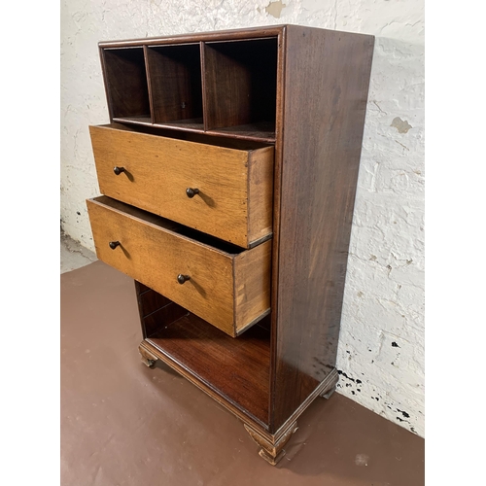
What's the range from the camera to the cabinet top located at (211, 36)?
=> 1.27 m
For the upper open drawer located at (189, 182) and the carved bracket foot located at (271, 443), which is farther from the camera?
=> The carved bracket foot
What distance separates pixel (114, 349) from the camera?
=> 2.09 m
Using depth, how far is the upper open drawer located at (189, 182) from pixel (212, 367)?
=> 0.69 m
Is pixel (325, 86) further away from the camera than pixel (212, 367)? Write 1 for yes and 0 for no.
=> 0
